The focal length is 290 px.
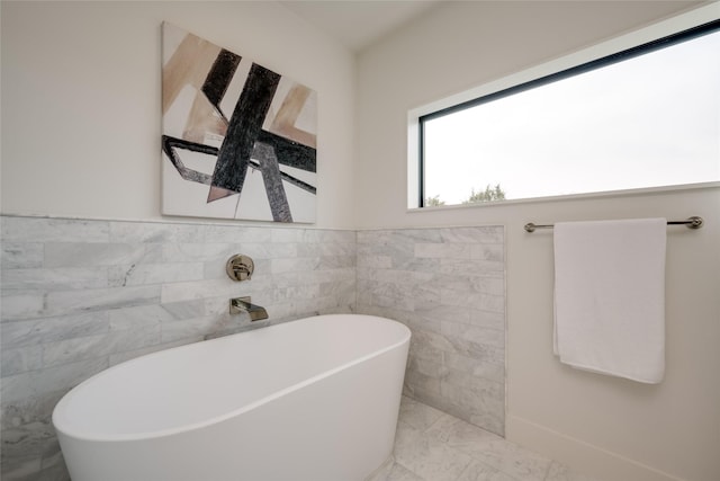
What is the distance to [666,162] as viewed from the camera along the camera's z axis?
134 cm

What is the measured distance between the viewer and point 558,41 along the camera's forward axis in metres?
1.49

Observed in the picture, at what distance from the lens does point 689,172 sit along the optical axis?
130cm

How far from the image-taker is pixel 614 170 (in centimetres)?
146

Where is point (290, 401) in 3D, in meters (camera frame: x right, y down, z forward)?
(-0.24, 0.55, 0.98)

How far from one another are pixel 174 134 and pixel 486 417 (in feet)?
7.68

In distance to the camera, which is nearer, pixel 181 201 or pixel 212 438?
pixel 212 438

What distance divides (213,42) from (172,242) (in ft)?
3.72

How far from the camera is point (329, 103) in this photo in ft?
7.33

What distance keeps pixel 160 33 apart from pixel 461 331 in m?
2.33

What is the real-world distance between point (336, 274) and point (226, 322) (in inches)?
34.0

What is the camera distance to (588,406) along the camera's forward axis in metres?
1.40

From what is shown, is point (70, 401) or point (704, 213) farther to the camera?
point (704, 213)

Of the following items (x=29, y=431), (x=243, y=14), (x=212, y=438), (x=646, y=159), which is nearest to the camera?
(x=212, y=438)

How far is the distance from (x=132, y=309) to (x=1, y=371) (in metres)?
0.42

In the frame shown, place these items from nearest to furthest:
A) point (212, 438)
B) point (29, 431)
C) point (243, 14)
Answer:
point (212, 438) < point (29, 431) < point (243, 14)

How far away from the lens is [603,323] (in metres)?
1.32

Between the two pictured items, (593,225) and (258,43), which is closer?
(593,225)

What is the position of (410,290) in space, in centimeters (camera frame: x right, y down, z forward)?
(36, 36, 206)

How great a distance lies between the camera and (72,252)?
3.95 feet

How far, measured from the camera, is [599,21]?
1.37 metres

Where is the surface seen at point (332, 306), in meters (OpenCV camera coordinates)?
(-0.21, 0.52, 2.22)

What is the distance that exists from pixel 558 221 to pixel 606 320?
0.50m
